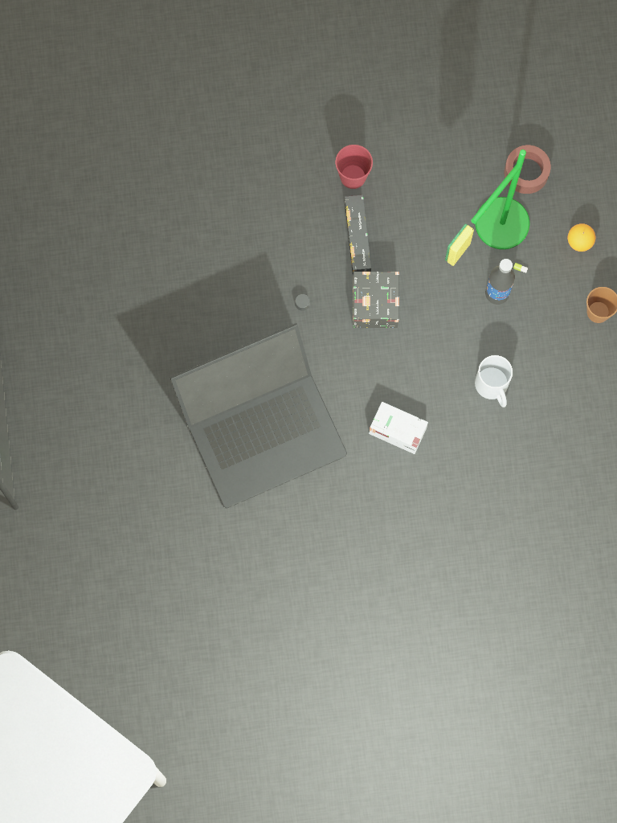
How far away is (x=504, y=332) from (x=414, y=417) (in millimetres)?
336

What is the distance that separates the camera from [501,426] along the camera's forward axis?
5.226 meters

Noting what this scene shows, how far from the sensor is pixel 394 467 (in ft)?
17.063

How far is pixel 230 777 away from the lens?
197.86 inches

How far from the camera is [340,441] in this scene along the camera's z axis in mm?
5203

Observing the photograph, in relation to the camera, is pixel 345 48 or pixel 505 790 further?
pixel 345 48

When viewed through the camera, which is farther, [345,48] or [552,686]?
[345,48]

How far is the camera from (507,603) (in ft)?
16.814

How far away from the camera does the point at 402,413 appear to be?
5157mm

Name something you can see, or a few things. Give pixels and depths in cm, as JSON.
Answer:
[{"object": "box", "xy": [375, 300], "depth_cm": 521.3}, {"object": "cup", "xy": [353, 165], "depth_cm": 537.6}]

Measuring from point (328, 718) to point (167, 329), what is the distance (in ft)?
3.378

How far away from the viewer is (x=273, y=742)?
5.045m

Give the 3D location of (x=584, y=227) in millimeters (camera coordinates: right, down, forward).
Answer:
(681, -455, 5284)

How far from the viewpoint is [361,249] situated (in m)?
5.290

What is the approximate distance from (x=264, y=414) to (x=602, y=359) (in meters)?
0.841

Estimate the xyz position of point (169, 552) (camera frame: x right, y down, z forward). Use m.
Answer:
(-0.333, 0.339, 5.149)

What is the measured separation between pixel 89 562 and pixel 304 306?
2.673 ft
